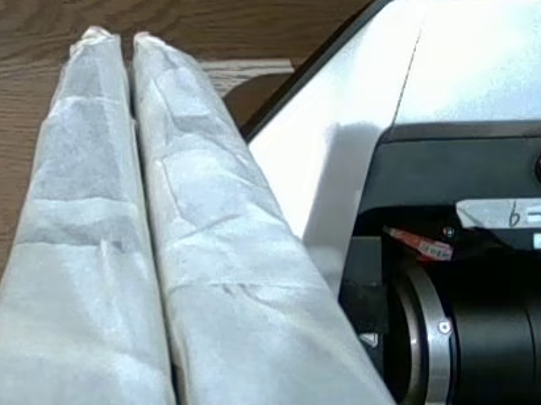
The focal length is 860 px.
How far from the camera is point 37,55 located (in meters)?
0.807

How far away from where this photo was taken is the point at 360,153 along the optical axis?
0.626m

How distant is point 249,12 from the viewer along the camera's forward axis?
2.800ft

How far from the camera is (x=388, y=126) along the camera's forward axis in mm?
631

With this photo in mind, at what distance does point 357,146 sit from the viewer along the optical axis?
0.626 metres

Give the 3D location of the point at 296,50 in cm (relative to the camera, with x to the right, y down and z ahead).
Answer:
(2.3, -15.2, 86.8)

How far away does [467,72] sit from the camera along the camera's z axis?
0.639m

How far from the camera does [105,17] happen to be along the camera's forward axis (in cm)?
81.6

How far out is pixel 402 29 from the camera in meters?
0.628

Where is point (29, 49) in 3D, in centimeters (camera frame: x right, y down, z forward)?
(-23.5, -15.0, 80.5)

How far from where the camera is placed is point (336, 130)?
2.048 feet

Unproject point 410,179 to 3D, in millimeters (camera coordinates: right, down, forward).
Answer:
(93, -18, 644)
